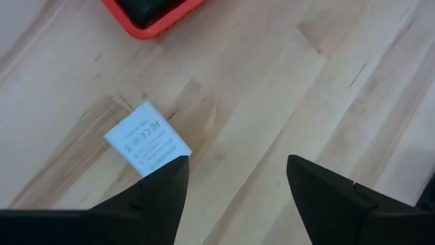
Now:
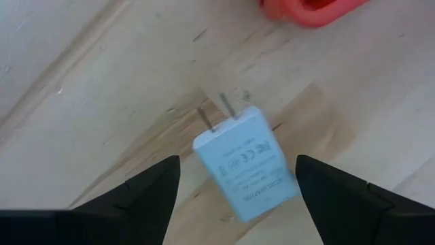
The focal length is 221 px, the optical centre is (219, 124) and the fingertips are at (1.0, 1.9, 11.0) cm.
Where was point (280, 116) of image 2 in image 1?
[173, 106]
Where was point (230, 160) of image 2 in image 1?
[132, 139]
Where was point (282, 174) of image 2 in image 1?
[174, 142]
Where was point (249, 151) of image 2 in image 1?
[145, 130]
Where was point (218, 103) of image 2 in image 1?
[123, 104]
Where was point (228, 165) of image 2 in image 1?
[131, 143]
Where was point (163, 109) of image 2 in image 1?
[79, 114]
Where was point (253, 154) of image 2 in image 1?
[149, 132]
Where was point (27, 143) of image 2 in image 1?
out of view
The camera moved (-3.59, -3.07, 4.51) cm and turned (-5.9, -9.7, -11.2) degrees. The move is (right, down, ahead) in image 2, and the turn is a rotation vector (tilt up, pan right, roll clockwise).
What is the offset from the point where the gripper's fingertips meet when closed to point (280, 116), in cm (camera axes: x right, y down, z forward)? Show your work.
Same point in image 1: (173, 106)
Lens distortion: small
Corrected for the turn = (173, 106) rotated by (5.9, 9.7, 11.2) degrees = (217, 78)
Disparity in x = 217 - 280 = -63 px
Pixels from centre = 217 - 219 = -2 px
Depth = (focal length * move right - pixels from centre * move ahead) / disparity = (221 * (-3.59) - (-2) * 4.51) / (-63) = (-793.39 - (-9.02)) / (-63) = -784.37 / (-63) = 12.5 cm
Right of the camera = (x - centre x) * depth / focal length = (280 - 219) * 12.5 / 221 = 3.5 cm
Down from the camera = (y - centre y) * depth / focal length = (116 - 124) * 12.5 / 221 = -0.5 cm
Offset = (right, down, depth) - fingertips = (3.5, -0.5, 12.5) - (1.0, 1.9, 11.0) = (2.5, -2.4, 1.5) cm
Between the fingers? no
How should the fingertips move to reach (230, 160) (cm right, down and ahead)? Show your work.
Same point in image 1: (132, 139)
Lens distortion: small
Corrected for the turn = (132, 139) rotated by (5.9, 9.7, 11.2) degrees = (174, 103)
Disparity in y = 103 - 160 = -57 px
Pixels from centre = 103 - 124 = -21 px
Depth = (focal length * move down - pixels from centre * move ahead) / disparity = (221 * (-3.07) - (-21) * 4.51) / (-57) = (-678.47 - (-94.71)) / (-57) = -583.76 / (-57) = 10.2 cm
Right of the camera = (x - centre x) * depth / focal length = (230 - 219) * 10.2 / 221 = 0.5 cm
Down from the camera = (y - centre y) * depth / focal length = (160 - 124) * 10.2 / 221 = 1.7 cm
Offset = (right, down, depth) - fingertips = (0.5, 1.7, 10.2) - (1.0, 1.9, 11.0) = (-0.5, -0.2, -0.8) cm
Between the fingers? yes
